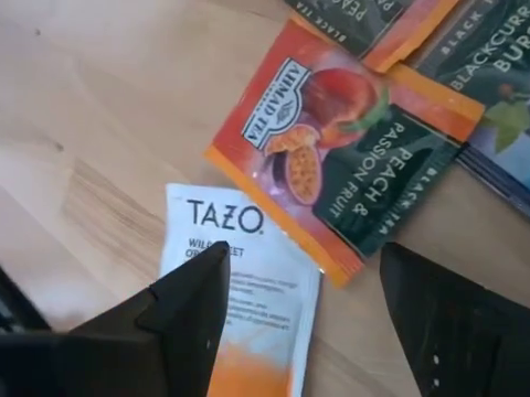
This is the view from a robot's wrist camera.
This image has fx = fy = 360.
Q: In the picture, if the white-and-orange sachet at pixel (246,298) slid a little to the right, would the sideways gap between the white-and-orange sachet at pixel (246,298) and the red-orange peach sachet at pixel (340,154) widen?
A: no
Q: Counting objects from the left edge of the photo, would the white-and-orange sachet at pixel (246,298) be counted before the red-orange peach sachet at pixel (340,154)?
A: yes
